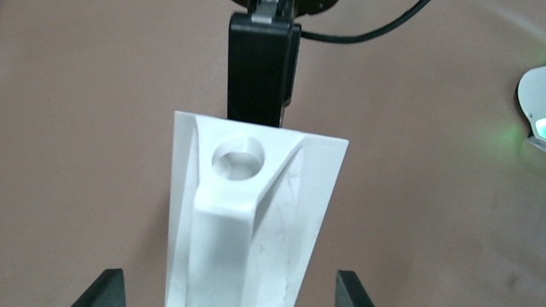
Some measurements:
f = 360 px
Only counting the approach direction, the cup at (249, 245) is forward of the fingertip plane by 1.1 cm.
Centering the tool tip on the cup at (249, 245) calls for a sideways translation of 0.9 cm right.
